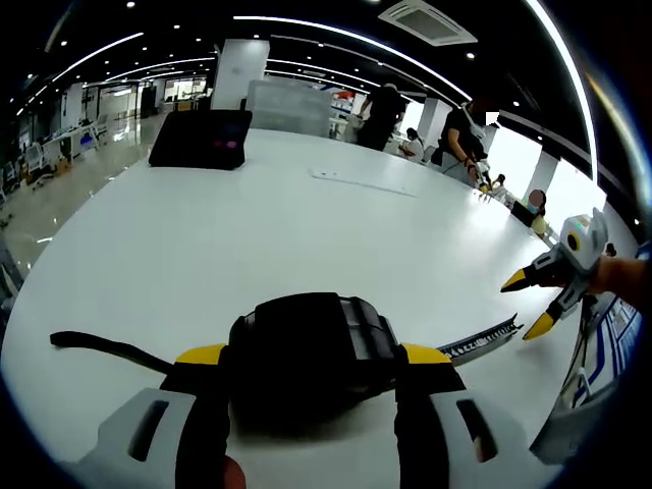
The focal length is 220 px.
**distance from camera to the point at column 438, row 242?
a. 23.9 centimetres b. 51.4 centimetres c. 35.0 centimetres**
c

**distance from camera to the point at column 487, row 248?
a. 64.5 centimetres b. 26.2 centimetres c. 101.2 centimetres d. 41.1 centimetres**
d

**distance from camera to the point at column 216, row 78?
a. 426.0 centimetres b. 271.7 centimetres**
b

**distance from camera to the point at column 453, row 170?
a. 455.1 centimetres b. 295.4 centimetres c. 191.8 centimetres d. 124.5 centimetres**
d

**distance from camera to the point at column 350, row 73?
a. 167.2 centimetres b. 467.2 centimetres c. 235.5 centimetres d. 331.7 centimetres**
b

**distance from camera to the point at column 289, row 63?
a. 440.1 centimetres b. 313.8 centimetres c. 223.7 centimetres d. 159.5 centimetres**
a

